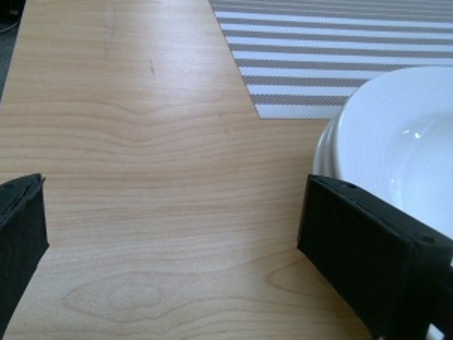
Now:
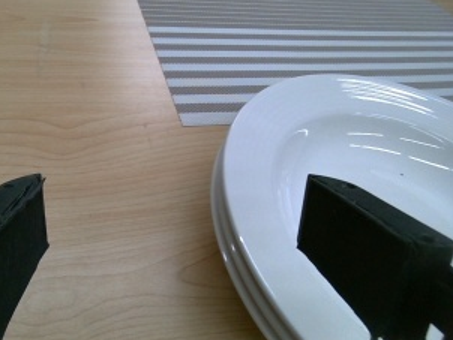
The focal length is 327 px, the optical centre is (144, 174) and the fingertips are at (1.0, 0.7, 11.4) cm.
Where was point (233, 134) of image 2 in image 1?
[342, 127]
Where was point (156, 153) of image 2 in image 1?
[234, 145]
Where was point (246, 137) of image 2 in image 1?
[356, 131]
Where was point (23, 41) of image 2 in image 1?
[87, 21]
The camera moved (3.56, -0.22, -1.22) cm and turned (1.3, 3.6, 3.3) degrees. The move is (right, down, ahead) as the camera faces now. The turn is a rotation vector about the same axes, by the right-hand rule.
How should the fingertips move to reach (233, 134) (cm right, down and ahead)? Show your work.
Same point in image 1: (342, 127)
Lens distortion: small
Without the rotation = (342, 127) rotated by (-1.3, -3.6, -3.3) degrees = (312, 126)
Shift in x = 312 − 233 = 79 px
Pixels from centre = 312 − 144 = 168 px
Depth = (focal length × move right − pixels from centre × move ahead) ÷ shift = (327 × 3.56 − 168 × (-1.22)) ÷ 79 = (1164.12 − (-204.96)) ÷ 79 = 1369.08 ÷ 79 = 17.3 cm
Right of the camera = (x − centre x) × depth ÷ focal length = (233 − 144) × 17.3 ÷ 327 = 4.7 cm
Down from the camera = (y − centre y) × depth ÷ focal length = (134 − 174) × 17.3 ÷ 327 = -2.1 cm
From the fingertips = (right, down, depth) − fingertips = (4.7, -2.1, 17.3) − (1.0, 0.7, 11.4) = (3.7, -2.8, 5.9) cm
Between the fingers? no
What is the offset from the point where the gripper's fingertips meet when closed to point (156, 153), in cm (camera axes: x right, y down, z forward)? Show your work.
Same point in image 1: (234, 145)
Lens distortion: small
Without the rotation = (234, 145) rotated by (-1.3, -3.6, -3.3) degrees = (211, 148)
Shift in x = 211 − 156 = 55 px
Pixels from centre = 211 − 144 = 67 px
Depth = (focal length × move right − pixels from centre × move ahead) ÷ shift = (327 × 3.56 − 67 × (-1.22)) ÷ 55 = (1164.12 − (-81.74)) ÷ 55 = 1245.86 ÷ 55 = 22.7 cm
Right of the camera = (x − centre x) × depth ÷ focal length = (156 − 144) × 22.7 ÷ 327 = 0.8 cm
Down from the camera = (y − centre y) × depth ÷ focal length = (153 − 174) × 22.7 ÷ 327 = -1.5 cm
From the fingertips = (right, down, depth) − fingertips = (0.8, -1.5, 22.7) − (1.0, 0.7, 11.4) = (-0.2, -2.2, 11.3) cm
Between the fingers? no
